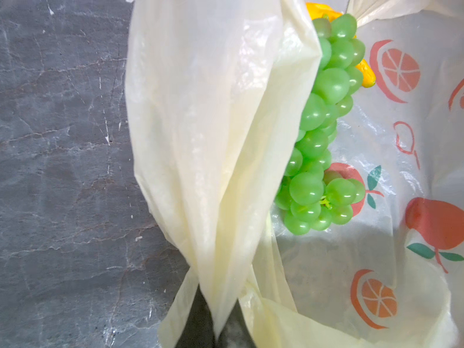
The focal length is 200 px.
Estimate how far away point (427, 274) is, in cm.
15.6
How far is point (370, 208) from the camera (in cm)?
17.0
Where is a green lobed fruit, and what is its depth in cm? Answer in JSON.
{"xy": [305, 187], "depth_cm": 11.7}
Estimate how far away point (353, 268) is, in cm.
15.6
